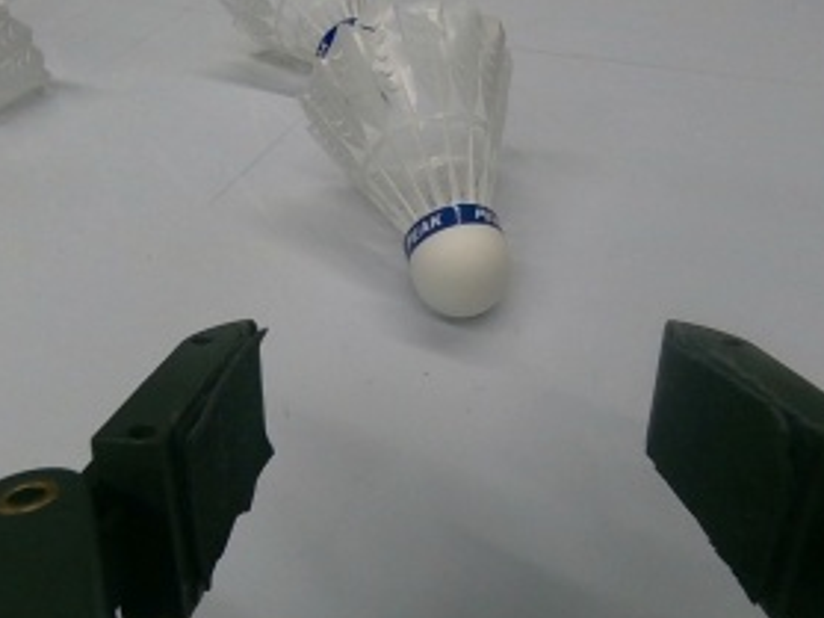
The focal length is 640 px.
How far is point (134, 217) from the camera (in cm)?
21.4
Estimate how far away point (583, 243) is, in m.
0.187
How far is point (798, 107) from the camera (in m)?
0.226
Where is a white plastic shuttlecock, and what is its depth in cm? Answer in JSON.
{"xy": [406, 102], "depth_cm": 16.3}
